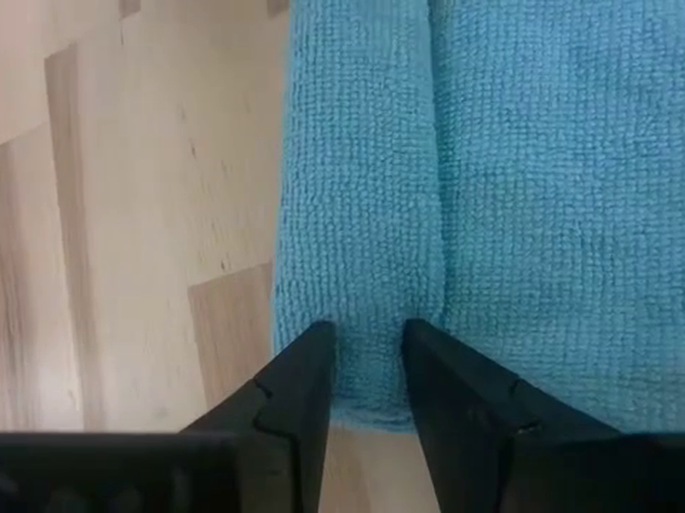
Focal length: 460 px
| the spot at (114, 160) depth (cm) | 14.1 |
| relative depth the spot at (541, 90) wrt the spot at (267, 419) (cm) | 5.2 |
| the spot at (123, 56) z distance from camera (cm) | 14.6 |
| farther object (the roll @ (358, 308) | the spot at (176, 140)) | spot at (176, 140) |
| the spot at (654, 280) camera distance (cm) | 10.4 |
